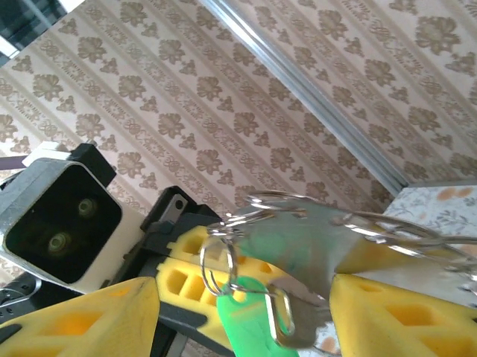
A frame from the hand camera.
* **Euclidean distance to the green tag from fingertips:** 21 mm.
